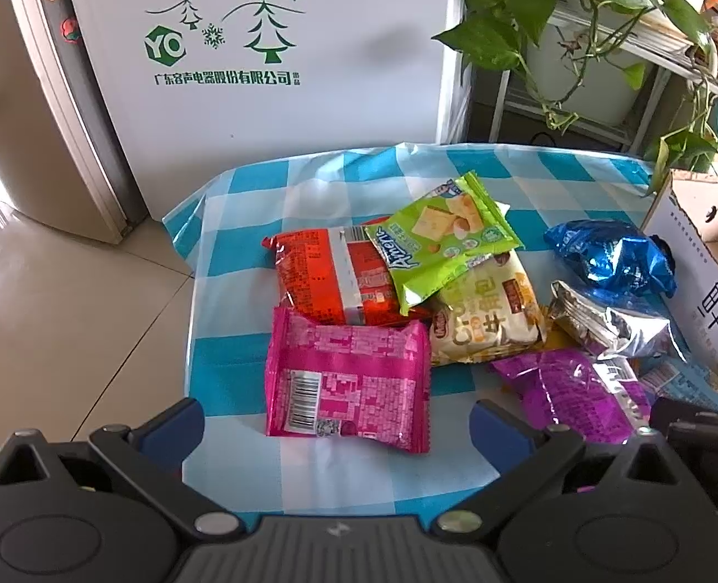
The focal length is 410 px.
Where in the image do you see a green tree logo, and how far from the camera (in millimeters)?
(260, 41), 375 millimeters

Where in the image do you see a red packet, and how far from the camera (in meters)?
(326, 282), 0.243 meters

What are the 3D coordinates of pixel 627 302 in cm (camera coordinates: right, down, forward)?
(16.1, 0.5, 20.8)

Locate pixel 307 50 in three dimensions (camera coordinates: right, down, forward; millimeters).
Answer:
(-50, -249, 370)

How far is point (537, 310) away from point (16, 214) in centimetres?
123.4

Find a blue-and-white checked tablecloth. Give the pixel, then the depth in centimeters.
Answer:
[321, 188], 36.0 centimeters

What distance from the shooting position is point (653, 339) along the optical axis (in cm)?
19.3

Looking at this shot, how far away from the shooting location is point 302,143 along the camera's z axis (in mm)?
469

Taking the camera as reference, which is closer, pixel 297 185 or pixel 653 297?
pixel 653 297

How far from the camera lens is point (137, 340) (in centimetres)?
59.0

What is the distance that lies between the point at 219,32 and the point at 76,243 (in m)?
0.607

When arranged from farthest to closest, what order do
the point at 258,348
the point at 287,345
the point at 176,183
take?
the point at 176,183, the point at 258,348, the point at 287,345

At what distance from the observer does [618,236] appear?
0.237m

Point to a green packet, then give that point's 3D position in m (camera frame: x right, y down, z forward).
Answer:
[440,235], at (0.047, -0.032, 0.235)

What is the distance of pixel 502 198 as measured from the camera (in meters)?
0.356

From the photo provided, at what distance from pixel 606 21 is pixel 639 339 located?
0.305 m

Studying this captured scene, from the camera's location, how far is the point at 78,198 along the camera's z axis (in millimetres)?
619

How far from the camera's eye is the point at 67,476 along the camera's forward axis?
60 mm

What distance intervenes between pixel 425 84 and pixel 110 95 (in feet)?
1.557

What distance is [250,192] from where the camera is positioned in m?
0.363

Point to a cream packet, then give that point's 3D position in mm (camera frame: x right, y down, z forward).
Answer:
(487, 315), at (69, 13, 214)

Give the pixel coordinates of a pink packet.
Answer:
[346,384]

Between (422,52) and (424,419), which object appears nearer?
(424,419)
